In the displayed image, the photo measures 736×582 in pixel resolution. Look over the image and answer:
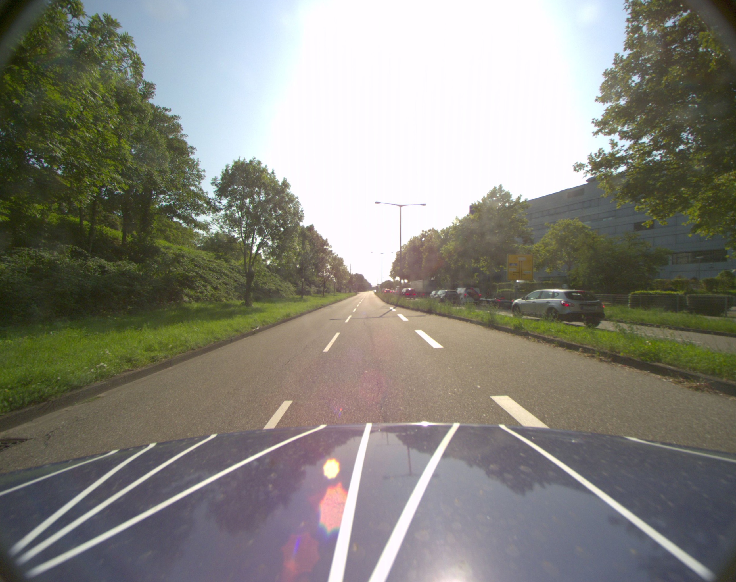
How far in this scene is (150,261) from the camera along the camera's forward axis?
1692 centimetres

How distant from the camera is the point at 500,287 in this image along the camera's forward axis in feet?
169

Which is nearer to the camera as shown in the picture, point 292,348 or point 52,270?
point 292,348

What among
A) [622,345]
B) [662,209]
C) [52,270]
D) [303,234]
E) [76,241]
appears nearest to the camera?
[622,345]

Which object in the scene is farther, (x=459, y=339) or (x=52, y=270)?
(x=52, y=270)

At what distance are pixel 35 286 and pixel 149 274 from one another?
15.3ft

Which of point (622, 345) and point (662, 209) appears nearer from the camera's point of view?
point (622, 345)

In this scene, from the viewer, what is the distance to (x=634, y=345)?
18.1 ft

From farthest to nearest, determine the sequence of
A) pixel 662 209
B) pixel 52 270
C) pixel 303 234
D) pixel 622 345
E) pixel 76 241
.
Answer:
pixel 303 234, pixel 76 241, pixel 662 209, pixel 52 270, pixel 622 345

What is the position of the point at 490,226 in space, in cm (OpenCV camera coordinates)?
(1320, -729, 2818)

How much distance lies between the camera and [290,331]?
10.8 meters

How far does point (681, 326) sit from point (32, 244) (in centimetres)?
2777

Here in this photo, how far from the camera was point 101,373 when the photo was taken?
4.56 metres

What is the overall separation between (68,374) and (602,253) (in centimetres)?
4330

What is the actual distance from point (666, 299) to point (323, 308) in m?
26.9

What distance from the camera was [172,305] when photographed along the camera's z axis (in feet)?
47.3

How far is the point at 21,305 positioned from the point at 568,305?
59.8ft

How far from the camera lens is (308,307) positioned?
1956cm

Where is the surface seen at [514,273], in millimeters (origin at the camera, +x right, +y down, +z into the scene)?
(14475, -2069, 25848)

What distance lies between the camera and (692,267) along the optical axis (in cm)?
4751

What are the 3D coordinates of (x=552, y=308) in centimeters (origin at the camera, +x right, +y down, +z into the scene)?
(759, 60, 1068)

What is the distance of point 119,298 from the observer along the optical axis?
10.9 meters

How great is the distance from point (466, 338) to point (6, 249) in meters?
18.6
